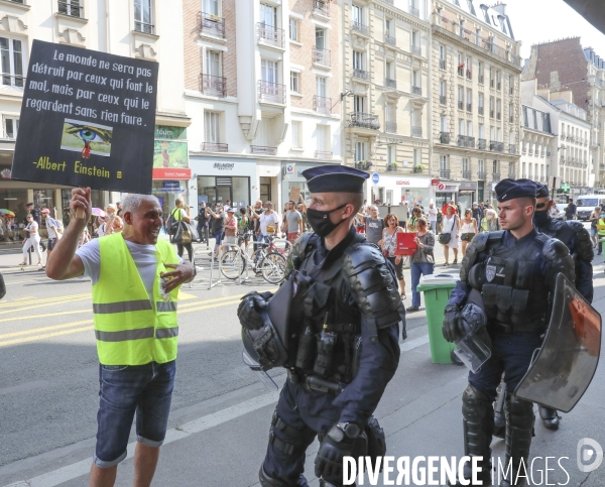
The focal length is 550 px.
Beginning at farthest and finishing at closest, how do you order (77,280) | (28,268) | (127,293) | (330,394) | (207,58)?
(207,58) → (28,268) → (77,280) → (127,293) → (330,394)

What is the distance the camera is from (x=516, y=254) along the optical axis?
3.27 m

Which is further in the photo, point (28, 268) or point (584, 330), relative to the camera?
point (28, 268)

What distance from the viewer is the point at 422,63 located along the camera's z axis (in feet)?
128

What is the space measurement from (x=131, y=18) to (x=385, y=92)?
18330 mm

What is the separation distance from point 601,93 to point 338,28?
61.9 m

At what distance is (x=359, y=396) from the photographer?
215 centimetres

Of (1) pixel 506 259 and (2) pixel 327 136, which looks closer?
(1) pixel 506 259

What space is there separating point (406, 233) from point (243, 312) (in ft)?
23.3

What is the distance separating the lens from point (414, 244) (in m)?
9.05

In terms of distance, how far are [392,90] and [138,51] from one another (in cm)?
1872

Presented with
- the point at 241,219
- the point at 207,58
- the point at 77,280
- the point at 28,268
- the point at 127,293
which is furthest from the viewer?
the point at 207,58

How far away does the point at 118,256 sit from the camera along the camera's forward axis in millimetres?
2854

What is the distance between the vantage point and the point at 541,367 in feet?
9.39

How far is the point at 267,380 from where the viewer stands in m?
2.82

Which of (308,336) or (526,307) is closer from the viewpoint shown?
(308,336)

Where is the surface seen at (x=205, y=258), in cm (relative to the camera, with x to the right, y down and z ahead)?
(-302, 47, 1695)

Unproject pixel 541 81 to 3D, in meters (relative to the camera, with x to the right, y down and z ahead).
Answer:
(32.18, -21.82, 73.44)

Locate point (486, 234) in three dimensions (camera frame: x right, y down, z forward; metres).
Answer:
(1.18, -0.06, 3.50)

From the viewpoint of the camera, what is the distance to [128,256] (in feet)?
9.46

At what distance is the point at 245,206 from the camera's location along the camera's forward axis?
2742 cm

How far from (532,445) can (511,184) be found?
72.5 inches

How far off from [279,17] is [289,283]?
92.1 feet
